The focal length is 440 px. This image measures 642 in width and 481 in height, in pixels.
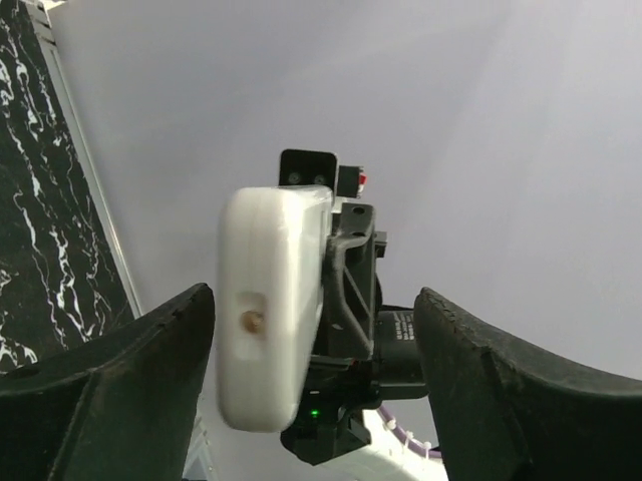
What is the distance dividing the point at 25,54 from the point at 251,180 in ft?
1.25

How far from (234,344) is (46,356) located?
556 millimetres

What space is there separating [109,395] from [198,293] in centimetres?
6.4

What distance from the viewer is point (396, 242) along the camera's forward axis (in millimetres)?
716

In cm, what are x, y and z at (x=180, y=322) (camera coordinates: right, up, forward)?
(-3.9, -2.3, 12.0)

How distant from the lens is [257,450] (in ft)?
2.66

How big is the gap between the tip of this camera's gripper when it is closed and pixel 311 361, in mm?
94

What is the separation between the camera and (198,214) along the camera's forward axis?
2.504ft

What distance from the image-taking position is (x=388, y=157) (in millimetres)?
704

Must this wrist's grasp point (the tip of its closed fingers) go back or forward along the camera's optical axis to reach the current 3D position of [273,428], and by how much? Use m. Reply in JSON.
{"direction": "back", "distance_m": 0.057}

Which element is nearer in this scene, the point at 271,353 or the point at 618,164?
the point at 271,353

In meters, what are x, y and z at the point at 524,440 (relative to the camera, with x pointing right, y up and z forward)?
(0.034, -0.034, 0.072)

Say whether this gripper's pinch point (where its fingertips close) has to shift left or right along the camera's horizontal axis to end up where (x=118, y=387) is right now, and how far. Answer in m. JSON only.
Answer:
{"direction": "left", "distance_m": 0.037}

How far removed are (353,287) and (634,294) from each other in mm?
666

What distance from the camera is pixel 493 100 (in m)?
0.67

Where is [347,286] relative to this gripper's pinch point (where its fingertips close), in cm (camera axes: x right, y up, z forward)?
(1.6, -0.3, 6.4)

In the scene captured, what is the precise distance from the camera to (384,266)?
0.72m

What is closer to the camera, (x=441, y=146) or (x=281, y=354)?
(x=281, y=354)

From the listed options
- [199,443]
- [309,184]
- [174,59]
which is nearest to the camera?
[309,184]

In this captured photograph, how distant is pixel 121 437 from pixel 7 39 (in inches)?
29.48

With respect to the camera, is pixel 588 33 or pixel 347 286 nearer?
pixel 347 286

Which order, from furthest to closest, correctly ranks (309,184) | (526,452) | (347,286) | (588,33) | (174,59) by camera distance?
(174,59)
(588,33)
(309,184)
(347,286)
(526,452)

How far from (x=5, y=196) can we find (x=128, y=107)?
0.29 metres

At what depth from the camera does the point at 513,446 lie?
7.6 centimetres

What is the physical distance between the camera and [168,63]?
740mm

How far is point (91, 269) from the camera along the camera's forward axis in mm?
653

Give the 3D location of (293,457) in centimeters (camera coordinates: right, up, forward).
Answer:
(-5.1, -40.5, 80.1)
